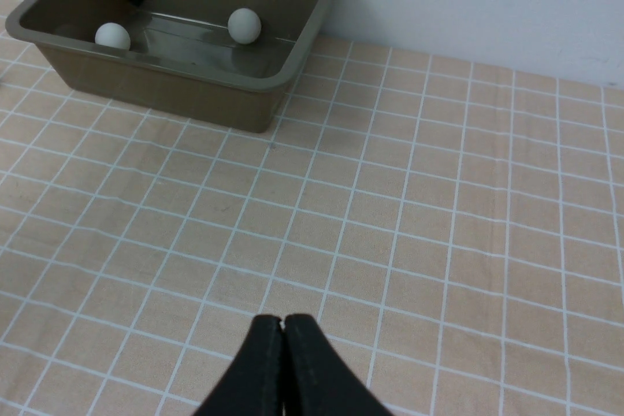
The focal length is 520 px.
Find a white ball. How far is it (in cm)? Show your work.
Pixel: (245, 25)
Opposite edges: (227, 26), (260, 26)
Size in the image = 260 - 227 = 33 px
Real size ≈ 4.0 cm
Distance from the camera = focal length * real size / size in the image = 520 * 4.0 / 33 = 63.0 cm
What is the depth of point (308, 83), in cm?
61.2
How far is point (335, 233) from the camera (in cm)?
48.5
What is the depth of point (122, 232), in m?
0.487
